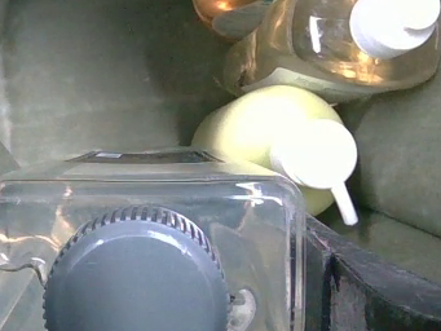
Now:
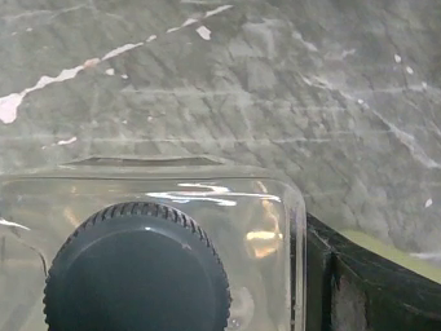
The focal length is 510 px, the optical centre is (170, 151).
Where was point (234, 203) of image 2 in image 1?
moved
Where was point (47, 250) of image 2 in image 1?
moved
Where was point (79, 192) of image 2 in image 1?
moved
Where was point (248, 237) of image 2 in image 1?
moved
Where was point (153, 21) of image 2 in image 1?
hidden
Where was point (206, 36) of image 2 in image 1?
hidden
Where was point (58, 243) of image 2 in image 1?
moved
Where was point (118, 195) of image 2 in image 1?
moved
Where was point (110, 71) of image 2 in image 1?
out of view
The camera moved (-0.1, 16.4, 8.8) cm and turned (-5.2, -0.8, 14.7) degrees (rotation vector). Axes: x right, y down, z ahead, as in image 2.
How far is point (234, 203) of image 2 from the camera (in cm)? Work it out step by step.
Same point in image 1: it moved, so can't triangulate
Depth ≈ 11.0 cm
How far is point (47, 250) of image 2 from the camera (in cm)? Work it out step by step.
Same point in image 1: it moved, so can't triangulate
Depth ≈ 10.9 cm
